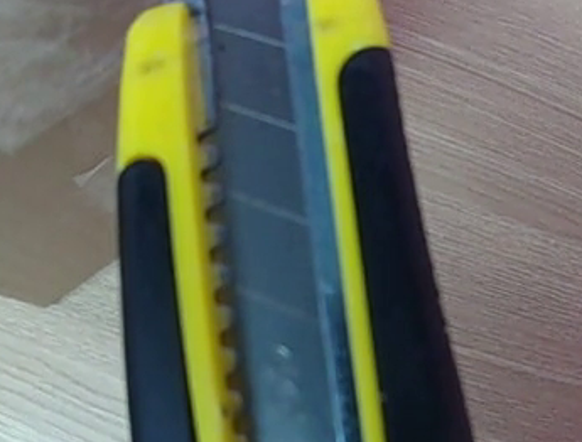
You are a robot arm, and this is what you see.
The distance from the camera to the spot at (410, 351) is 5.9 centimetres.
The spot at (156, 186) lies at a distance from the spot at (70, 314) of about 18.8 centimetres.
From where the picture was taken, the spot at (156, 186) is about 6.6 centimetres away.
